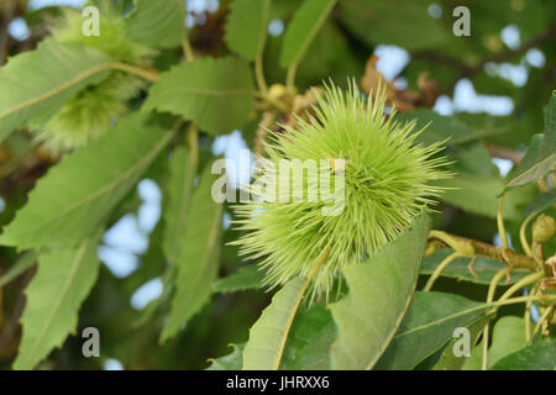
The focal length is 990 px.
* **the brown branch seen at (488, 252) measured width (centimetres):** 0.4
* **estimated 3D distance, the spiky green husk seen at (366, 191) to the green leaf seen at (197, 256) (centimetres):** 13.9
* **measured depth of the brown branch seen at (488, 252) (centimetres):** 34.5
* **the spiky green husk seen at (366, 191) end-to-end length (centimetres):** 7.3
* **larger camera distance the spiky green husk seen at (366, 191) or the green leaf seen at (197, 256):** green leaf
